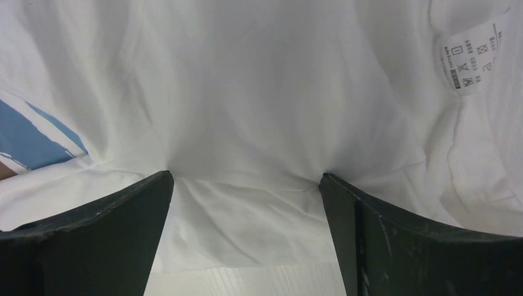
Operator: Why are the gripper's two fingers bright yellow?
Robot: They aren't yellow; the two gripper fingers are black.
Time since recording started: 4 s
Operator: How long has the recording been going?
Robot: 4 seconds
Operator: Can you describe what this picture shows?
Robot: Two black gripper fingers are over a crumpled piece of white fabric with a small printed tag, and a blue patch shows at the left edge.
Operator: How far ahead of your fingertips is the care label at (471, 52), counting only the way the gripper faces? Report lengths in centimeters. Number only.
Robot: 1.7
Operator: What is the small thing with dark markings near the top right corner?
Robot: It is a white fabric tag with dark printing on it.
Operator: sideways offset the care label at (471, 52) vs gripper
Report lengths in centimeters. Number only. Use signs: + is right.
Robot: 9.3
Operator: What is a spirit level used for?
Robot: It is used to check whether a surface is perfectly horizontal or vertical.
